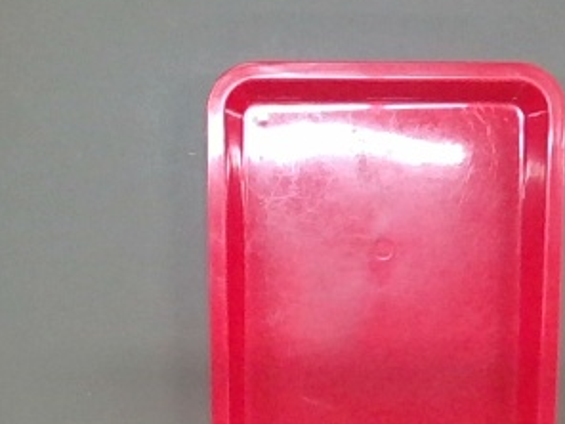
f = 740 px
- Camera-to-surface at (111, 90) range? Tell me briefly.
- Depth: 23 inches.
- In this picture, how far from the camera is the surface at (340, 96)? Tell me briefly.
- I'd say 23 inches.
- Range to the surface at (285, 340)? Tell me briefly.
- About 23 inches.
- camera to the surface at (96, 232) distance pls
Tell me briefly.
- 23 inches or so.
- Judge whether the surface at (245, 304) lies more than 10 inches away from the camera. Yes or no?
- Yes.
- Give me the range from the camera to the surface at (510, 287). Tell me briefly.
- Around 22 inches.
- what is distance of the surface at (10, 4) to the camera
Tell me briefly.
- Maybe 23 inches.
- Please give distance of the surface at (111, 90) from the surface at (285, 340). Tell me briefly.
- Around 9 inches.
